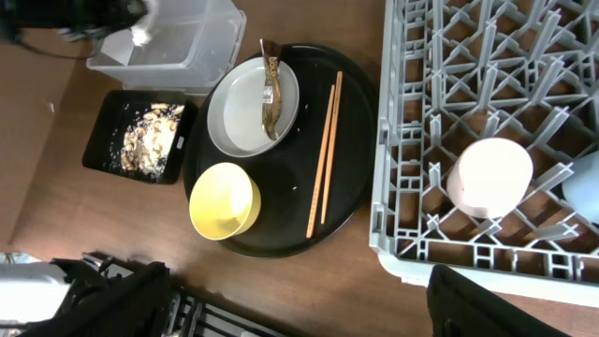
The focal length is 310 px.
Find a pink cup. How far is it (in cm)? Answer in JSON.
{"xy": [489, 176], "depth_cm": 27.2}
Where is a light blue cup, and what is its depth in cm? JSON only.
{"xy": [585, 187], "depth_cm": 27.8}
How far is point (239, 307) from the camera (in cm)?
46.5
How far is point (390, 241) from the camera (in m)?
0.36
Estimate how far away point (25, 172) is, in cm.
82.6
